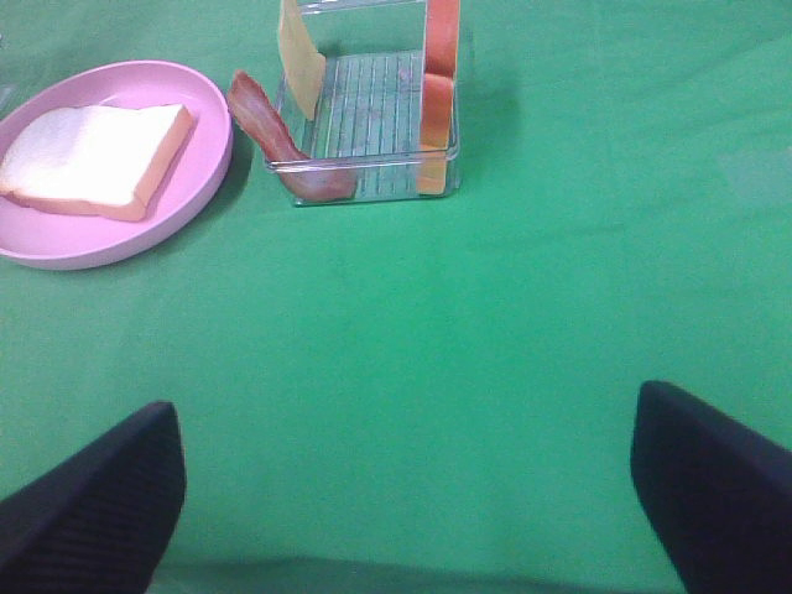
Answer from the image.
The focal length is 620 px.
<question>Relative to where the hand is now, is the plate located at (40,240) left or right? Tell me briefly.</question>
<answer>To center on the plate located at (40,240), the arm must translate left.</answer>
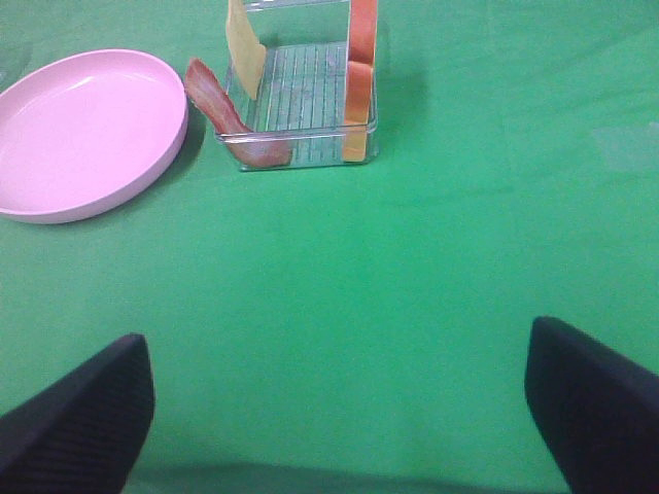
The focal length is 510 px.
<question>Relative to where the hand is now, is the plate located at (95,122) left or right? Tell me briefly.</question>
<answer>To center on the plate located at (95,122), the arm must translate left.</answer>
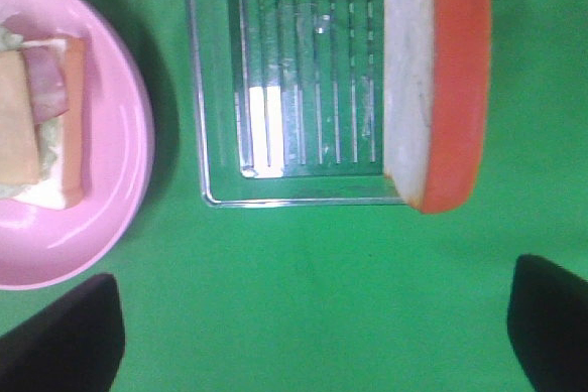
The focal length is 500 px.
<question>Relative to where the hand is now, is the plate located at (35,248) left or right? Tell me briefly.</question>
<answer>To center on the plate located at (35,248), the arm must translate left.</answer>
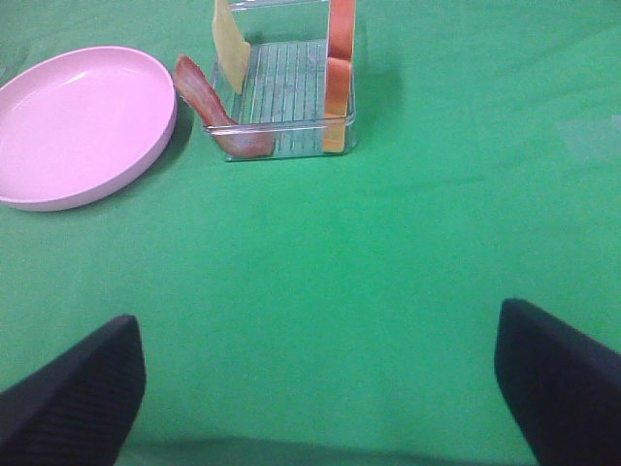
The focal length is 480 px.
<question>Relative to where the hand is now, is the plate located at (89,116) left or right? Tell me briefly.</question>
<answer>To center on the plate located at (89,116), the arm must translate left.</answer>
